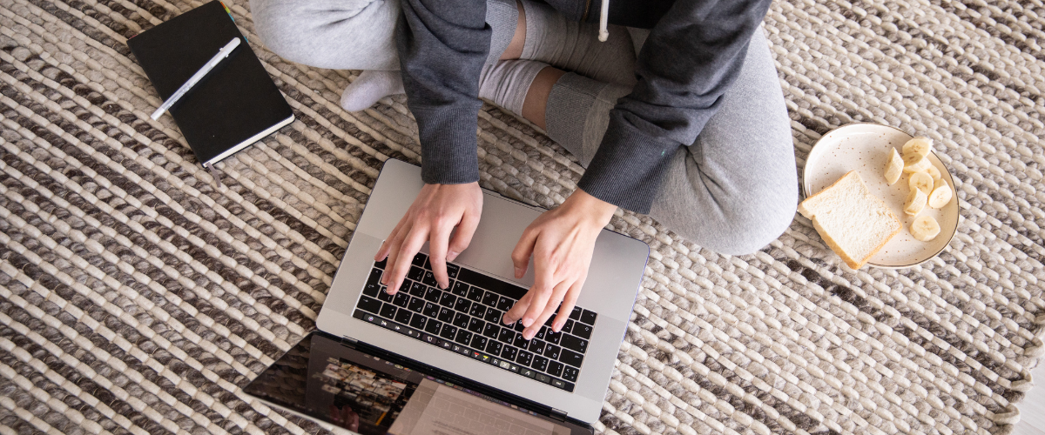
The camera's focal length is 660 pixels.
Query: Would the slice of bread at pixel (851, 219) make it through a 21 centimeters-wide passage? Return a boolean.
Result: True
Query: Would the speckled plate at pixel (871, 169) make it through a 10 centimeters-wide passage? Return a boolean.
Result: False
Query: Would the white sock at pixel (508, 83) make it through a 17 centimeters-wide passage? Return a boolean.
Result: True
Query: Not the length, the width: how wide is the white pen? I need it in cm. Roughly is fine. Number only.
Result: 1
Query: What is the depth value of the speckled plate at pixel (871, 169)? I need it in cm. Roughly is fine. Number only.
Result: 84
